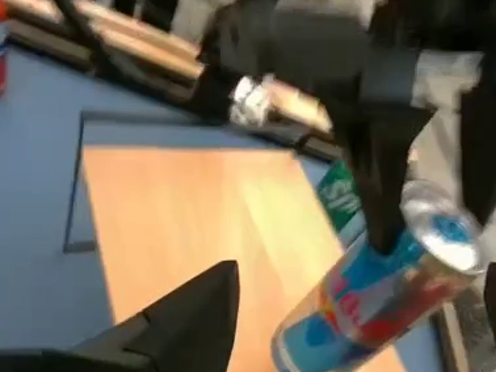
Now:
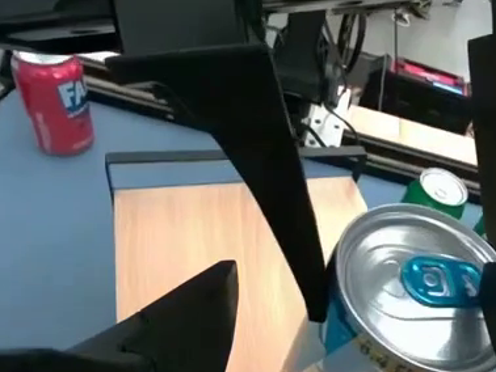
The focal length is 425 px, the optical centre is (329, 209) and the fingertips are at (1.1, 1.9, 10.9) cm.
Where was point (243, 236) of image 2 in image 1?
[206, 199]
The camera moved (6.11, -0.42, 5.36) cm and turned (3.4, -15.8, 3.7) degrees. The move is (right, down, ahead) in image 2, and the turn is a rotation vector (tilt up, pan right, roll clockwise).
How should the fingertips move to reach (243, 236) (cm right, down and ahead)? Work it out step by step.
In image 1: (206, 199)
Lens distortion: small
Corrected for the turn = (206, 199) rotated by (-3.4, 15.8, -3.7) degrees = (327, 228)
Parallax in x = 327 - 243 = 84 px
Pixels from centre = 327 - 329 = -2 px
Depth = (focal length · move right - pixels from centre · move ahead) / parallax = (425 · 6.11 - (-2) · 5.36) / 84 = (2596.75 - (-10.72)) / 84 = 2607.47 / 84 = 31.0 cm
Right of the camera = (x - centre x) · depth / focal length = (243 - 329) · 31.0 / 425 = -6.3 cm
Down from the camera = (y - centre y) · depth / focal length = (236 - 209) · 31.0 / 425 = 2.0 cm
From the fingertips = (right, down, depth) - fingertips = (-6.3, 2.0, 31.0) - (1.1, 1.9, 10.9) = (-7.4, 0.1, 20.1) cm
Between the fingers? no
